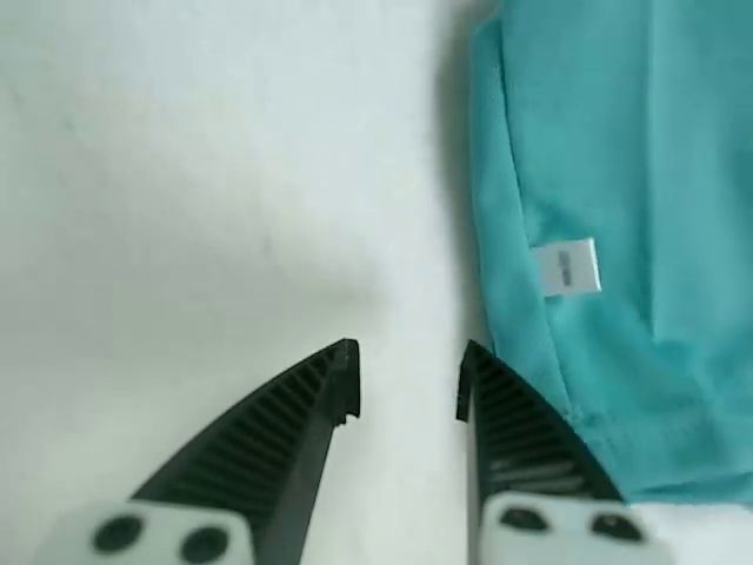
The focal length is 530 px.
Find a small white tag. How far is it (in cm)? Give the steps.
Position in the image: (568, 265)
Endpoints: (563, 241), (571, 295)
Size in the image = √((571 − 563)² + (295 − 241)²) = 55 px
True size ≈ 1.4 cm
Distance = focal length × true size ÷ size in the image = 530 × 1.4 ÷ 55 = 13.5 cm
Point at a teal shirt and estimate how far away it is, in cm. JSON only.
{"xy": [613, 105], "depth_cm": 13.3}
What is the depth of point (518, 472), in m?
0.09
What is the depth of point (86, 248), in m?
0.14
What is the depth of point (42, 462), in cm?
14.5
